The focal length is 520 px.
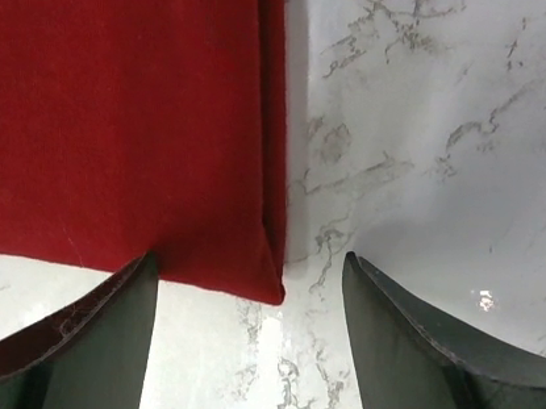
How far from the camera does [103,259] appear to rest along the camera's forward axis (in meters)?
0.169

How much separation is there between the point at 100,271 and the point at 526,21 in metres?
0.147

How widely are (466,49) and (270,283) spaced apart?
3.28 inches

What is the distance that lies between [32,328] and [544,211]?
0.385ft

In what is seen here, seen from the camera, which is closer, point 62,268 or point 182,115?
point 182,115

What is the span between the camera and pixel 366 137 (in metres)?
0.135

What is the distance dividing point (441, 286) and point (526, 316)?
0.023m

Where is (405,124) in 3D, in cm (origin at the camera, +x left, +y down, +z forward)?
(-3.3, -2.0, 13.0)

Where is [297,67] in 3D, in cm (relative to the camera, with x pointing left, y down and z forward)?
(-0.6, -3.6, 13.4)

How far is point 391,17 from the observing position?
0.121 meters

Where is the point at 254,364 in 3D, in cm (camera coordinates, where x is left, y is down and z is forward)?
(0.7, 5.7, 18.4)

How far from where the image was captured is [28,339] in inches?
3.43

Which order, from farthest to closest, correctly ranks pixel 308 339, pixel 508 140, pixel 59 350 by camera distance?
pixel 308 339, pixel 508 140, pixel 59 350

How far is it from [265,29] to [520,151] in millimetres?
69

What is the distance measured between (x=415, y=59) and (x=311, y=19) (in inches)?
1.07

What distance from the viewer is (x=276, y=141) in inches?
5.55

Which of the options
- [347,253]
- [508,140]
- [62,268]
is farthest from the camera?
[62,268]

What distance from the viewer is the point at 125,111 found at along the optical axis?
0.465 feet

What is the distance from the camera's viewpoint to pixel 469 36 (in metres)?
0.117

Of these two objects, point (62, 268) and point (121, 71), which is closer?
point (121, 71)

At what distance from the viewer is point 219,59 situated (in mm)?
128

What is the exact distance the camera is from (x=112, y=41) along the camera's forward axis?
13.4 centimetres

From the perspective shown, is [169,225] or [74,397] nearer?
[74,397]
